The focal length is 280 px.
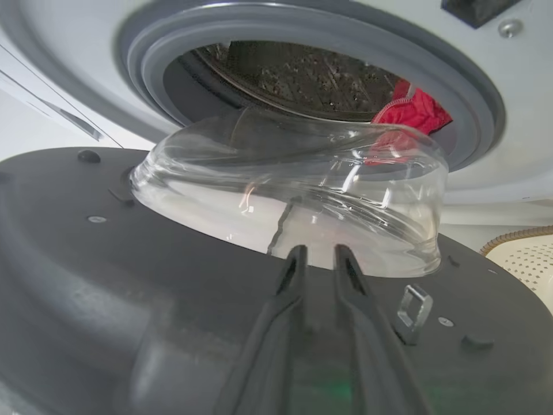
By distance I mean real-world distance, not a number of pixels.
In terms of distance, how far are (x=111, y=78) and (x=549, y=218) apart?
0.507 metres

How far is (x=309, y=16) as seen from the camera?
12.2cm

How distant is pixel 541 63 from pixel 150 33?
0.655 feet

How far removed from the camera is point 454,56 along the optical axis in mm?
118

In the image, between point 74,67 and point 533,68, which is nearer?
point 533,68

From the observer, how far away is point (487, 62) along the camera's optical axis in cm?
11.6

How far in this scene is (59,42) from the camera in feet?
0.634

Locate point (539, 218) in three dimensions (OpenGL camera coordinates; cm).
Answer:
(35.3, -1.5, -33.5)

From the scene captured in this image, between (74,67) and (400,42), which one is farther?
(74,67)

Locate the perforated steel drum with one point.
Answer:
[300, 75]

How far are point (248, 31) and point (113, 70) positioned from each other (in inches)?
5.45

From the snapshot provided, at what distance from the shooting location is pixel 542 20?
0.087 metres

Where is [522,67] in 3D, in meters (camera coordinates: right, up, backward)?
(0.110, 0.063, -0.112)

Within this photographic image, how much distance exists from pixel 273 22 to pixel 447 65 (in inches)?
3.33

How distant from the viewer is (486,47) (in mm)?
108

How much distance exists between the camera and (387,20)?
0.111 m

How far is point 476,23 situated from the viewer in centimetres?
9.9
